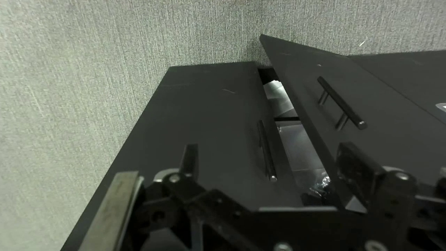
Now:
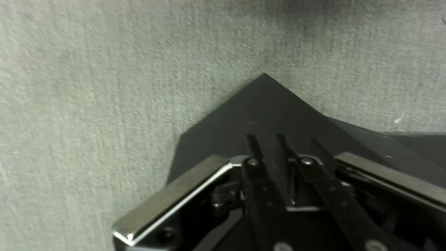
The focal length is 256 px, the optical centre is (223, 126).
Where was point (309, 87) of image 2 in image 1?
[279, 17]
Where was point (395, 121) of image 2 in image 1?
[360, 44]
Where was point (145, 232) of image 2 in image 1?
on the gripper
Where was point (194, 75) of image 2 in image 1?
[179, 13]
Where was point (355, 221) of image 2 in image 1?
on the gripper
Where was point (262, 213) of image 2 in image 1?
on the gripper
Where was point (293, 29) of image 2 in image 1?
out of view
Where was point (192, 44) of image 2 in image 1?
out of view
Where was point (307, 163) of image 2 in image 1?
on the gripper
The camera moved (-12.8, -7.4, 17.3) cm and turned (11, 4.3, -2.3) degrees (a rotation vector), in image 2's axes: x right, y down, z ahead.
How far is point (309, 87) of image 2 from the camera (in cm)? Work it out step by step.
Match in image 1: (279, 17)
Lens distortion: small
Without the rotation = (279, 17) rotated by (-11, -4.3, 2.3) degrees = (260, 74)
Parallax in x = 260 - 309 = -49 px
Pixels from centre = 260 - 223 = 37 px
Depth = (focal length * move right - pixels from centre * move ahead) / parallax = (256 * (-12.8) - 37 * 17.3) / (-49) = (-3276.8 - 640.1) / (-49) = -3916.9 / (-49) = 79.9 cm
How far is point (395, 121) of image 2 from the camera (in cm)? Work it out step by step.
Match in image 1: (360, 44)
Lens distortion: small
Without the rotation = (360, 44) rotated by (-11, -4.3, 2.3) degrees = (333, 102)
Parallax in x = 333 - 395 = -62 px
Pixels from centre = 333 - 223 = 110 px
Depth = (focal length * move right - pixels from centre * move ahead) / parallax = (256 * (-12.8) - 110 * 17.3) / (-62) = (-3276.8 - 1903) / (-62) = -5179.8 / (-62) = 83.5 cm
